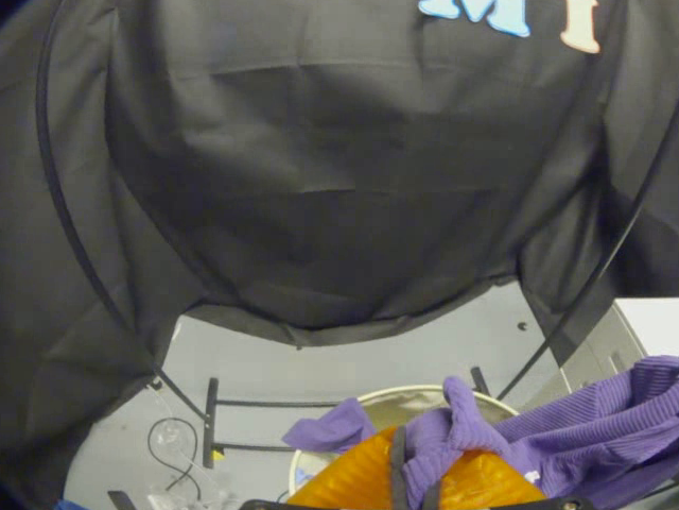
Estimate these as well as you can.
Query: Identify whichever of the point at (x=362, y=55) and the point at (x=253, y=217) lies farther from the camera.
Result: point at (x=253, y=217)
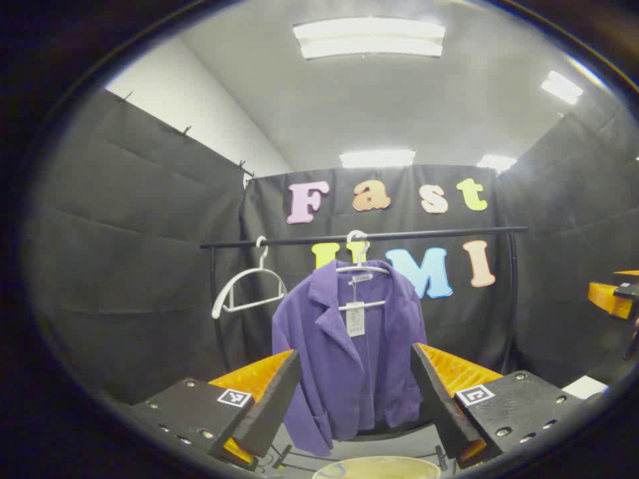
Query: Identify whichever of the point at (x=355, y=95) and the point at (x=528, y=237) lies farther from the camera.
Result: point at (x=355, y=95)
